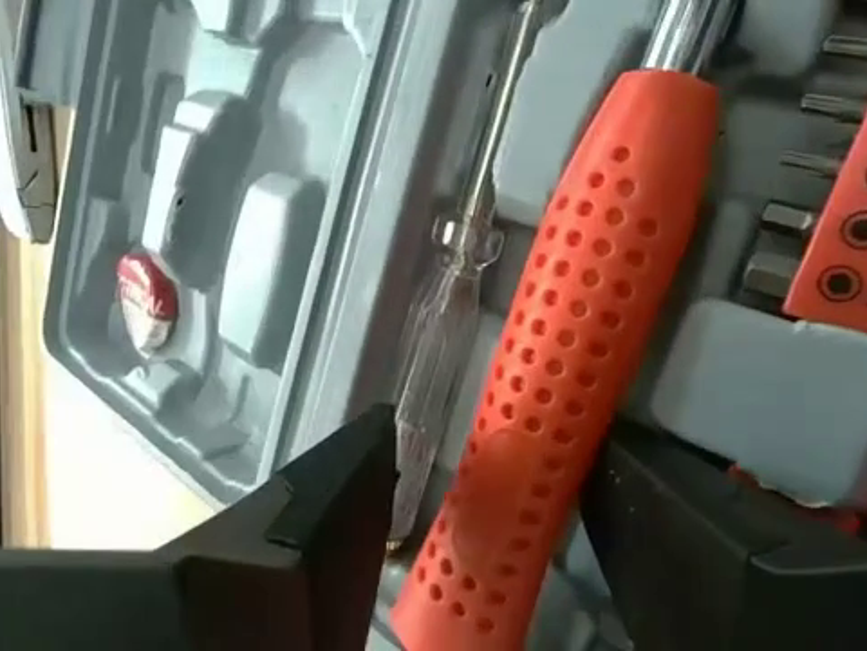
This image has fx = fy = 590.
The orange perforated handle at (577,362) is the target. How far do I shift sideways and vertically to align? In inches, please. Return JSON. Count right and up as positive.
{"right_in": 0.4, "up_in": 0.9}
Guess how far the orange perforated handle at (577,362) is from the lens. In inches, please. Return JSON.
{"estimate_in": 3.3}
